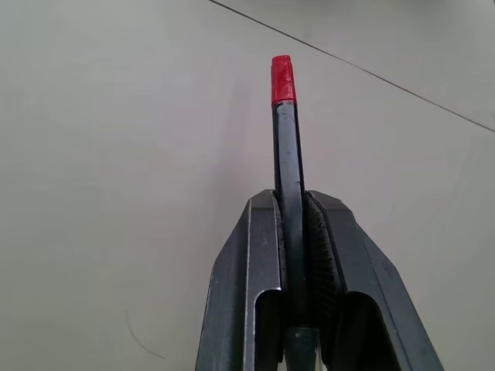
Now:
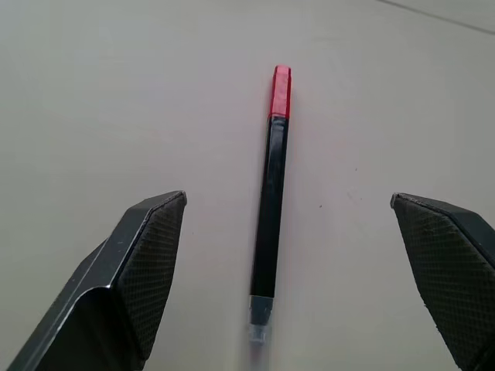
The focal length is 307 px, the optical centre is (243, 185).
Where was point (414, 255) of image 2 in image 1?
on the gripper
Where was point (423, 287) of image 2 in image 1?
on the gripper
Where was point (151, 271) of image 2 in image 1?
on the gripper
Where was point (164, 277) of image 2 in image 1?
on the gripper
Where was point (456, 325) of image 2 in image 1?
on the gripper
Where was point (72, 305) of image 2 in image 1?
on the gripper
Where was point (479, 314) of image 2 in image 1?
on the gripper
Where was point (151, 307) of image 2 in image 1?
on the gripper
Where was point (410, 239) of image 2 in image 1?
on the gripper
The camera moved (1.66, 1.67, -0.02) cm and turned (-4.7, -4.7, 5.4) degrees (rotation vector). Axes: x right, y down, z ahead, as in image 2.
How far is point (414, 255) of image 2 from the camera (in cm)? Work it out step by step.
Match in image 1: it moves with the camera, so can't triangulate
Depth by eye: about 9.0 cm
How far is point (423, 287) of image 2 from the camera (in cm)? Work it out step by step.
Match in image 1: it moves with the camera, so can't triangulate
Depth by eye: about 8.5 cm
